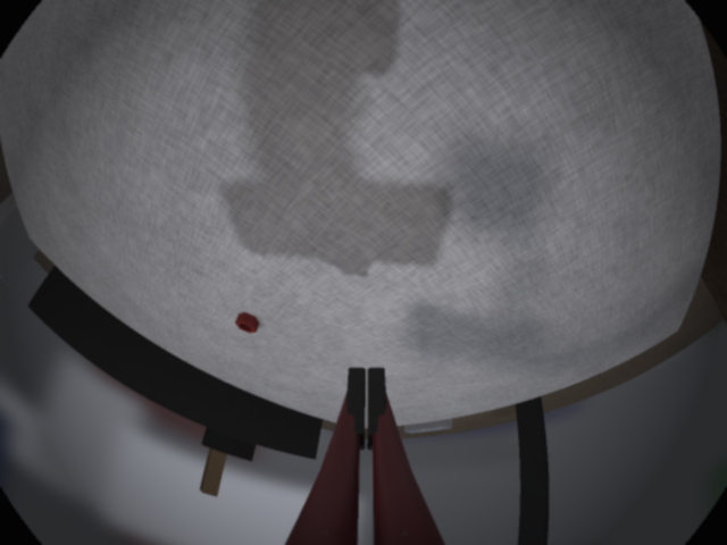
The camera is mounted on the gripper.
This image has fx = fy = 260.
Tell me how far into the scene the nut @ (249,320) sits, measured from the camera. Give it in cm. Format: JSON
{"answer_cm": 21.7}
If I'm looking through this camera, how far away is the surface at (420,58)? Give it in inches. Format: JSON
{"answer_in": 2.9}
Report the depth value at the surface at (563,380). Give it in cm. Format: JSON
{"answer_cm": 28.7}
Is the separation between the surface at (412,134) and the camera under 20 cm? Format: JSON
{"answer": true}
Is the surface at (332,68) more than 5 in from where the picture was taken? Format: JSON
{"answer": false}
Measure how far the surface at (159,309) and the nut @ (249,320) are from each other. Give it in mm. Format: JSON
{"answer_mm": 157}
